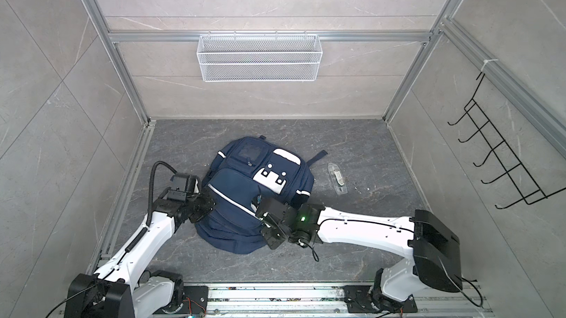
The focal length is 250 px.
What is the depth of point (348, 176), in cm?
102.6
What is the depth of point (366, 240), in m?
0.498
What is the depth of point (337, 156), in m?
1.094
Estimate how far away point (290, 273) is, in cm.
80.1
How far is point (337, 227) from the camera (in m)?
0.524
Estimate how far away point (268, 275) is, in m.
0.797
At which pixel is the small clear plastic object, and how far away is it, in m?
(336, 175), 1.011 m
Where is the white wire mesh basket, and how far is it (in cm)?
(226, 61), 102.3 cm
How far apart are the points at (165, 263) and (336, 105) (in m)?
0.968
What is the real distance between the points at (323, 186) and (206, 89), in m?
0.655
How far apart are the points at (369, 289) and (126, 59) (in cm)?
118.9
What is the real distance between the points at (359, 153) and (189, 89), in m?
0.806
